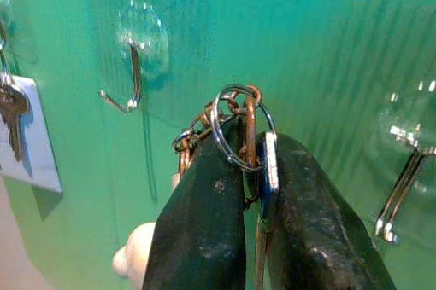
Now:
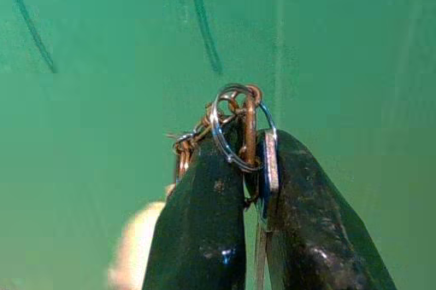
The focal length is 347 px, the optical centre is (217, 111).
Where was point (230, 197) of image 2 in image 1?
on the gripper
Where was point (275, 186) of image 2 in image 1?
on the gripper
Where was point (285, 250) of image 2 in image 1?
on the gripper
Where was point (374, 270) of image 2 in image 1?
on the gripper
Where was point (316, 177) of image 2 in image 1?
on the gripper
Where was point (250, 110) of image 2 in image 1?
moved
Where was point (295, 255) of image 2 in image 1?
on the gripper
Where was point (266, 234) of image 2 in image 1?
on the gripper
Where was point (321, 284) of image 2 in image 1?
on the gripper
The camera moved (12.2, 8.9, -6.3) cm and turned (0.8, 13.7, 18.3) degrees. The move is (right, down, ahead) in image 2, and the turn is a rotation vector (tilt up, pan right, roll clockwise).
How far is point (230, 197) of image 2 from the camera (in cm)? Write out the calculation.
Match in image 1: it moves with the camera, so can't triangulate
Depth ≈ 7.0 cm
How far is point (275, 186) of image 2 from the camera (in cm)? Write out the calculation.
Match in image 1: it moves with the camera, so can't triangulate
Depth ≈ 7.5 cm
